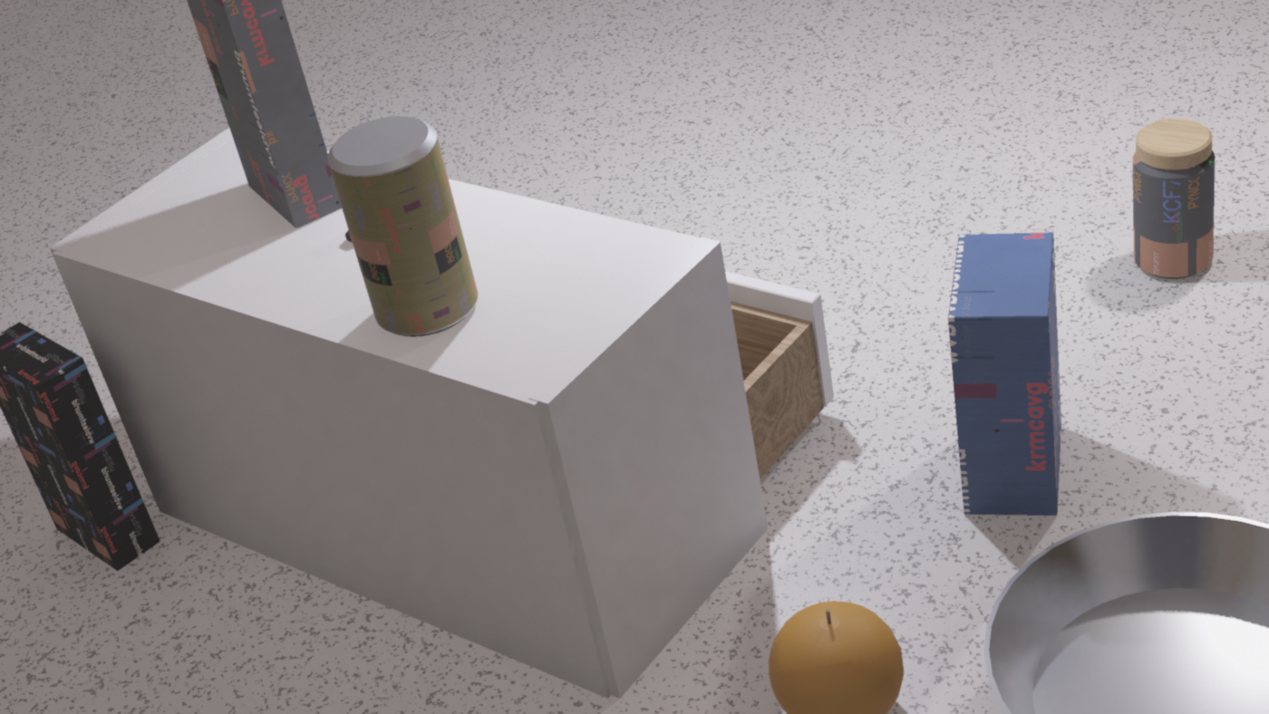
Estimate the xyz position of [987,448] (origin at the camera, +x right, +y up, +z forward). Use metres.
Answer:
(0.237, -0.061, 1.229)

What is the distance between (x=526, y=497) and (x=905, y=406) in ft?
1.268

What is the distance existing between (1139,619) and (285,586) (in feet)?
1.966

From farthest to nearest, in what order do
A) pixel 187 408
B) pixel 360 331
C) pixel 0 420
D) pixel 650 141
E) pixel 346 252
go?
1. pixel 650 141
2. pixel 0 420
3. pixel 187 408
4. pixel 346 252
5. pixel 360 331

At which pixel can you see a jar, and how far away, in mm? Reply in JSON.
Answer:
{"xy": [1173, 198], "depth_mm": 1402}

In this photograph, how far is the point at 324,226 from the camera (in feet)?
4.115

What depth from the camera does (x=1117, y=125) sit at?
1.657 metres

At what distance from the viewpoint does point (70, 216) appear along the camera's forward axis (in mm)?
1855

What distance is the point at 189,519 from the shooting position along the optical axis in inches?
55.22

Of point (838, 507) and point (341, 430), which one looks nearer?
point (341, 430)

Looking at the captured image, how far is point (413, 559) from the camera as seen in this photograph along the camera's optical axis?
48.45 inches

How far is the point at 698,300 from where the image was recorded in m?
1.147

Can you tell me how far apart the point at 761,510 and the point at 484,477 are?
242 millimetres

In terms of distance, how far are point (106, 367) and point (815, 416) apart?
52.4 centimetres

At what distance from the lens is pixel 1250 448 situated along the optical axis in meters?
1.275

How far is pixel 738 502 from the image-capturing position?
124.8 centimetres

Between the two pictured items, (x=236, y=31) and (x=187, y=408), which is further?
(x=187, y=408)

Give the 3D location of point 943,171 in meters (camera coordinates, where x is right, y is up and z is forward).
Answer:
(0.277, 0.167, 1.642)
